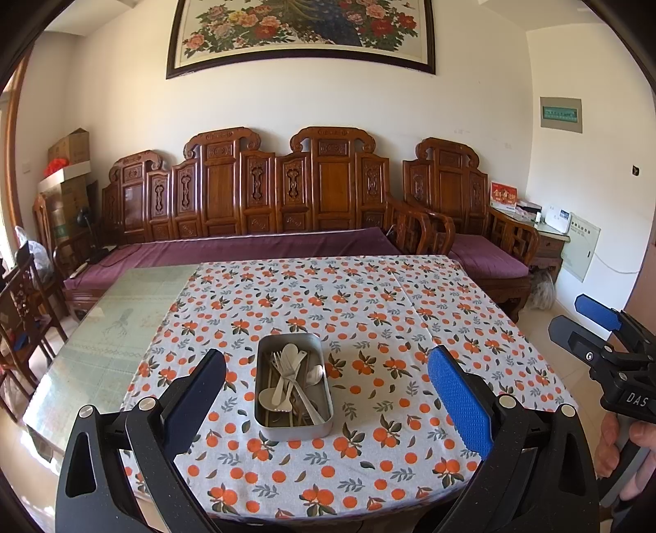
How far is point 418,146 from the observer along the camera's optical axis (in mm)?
1415

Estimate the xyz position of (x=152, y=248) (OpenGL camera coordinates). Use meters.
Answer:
(-1.096, 0.190, -1.300)

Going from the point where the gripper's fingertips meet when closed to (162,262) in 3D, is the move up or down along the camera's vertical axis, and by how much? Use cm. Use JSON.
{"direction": "up", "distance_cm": 12.2}

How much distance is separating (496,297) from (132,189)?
7.975 ft

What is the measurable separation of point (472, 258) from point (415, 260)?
493mm

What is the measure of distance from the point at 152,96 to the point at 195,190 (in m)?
0.847

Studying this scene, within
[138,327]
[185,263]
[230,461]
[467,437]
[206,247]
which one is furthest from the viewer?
[206,247]

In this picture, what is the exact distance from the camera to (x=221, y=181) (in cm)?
138.3

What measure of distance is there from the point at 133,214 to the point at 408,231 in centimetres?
181.2

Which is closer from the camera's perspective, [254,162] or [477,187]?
[254,162]

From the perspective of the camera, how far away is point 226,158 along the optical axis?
1343 millimetres

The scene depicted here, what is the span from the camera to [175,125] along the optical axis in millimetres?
1218

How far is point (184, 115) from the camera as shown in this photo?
3.924ft

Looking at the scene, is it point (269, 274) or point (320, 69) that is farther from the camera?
point (320, 69)

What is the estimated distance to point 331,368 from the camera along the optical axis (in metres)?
0.488

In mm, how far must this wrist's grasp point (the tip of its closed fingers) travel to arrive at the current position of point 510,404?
94

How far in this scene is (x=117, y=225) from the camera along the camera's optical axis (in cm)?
136.3

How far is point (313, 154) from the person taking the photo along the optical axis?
54.85 inches

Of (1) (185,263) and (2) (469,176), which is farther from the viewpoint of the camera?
(2) (469,176)

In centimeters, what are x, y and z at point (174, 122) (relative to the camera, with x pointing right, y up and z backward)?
(-101.7, 103.8, -120.6)

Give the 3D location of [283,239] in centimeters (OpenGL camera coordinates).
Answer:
(-24.6, 21.9, -138.2)

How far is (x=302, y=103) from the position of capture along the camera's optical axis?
1.277m

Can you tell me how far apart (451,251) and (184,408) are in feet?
4.523

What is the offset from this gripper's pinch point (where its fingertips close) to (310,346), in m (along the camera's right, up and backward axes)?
(-0.034, -0.106, -0.383)

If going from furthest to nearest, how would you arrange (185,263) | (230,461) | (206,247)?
(206,247) > (185,263) > (230,461)

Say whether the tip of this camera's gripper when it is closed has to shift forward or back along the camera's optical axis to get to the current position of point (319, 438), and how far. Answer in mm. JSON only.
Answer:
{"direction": "forward", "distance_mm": 221}

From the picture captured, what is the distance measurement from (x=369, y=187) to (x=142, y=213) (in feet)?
5.118
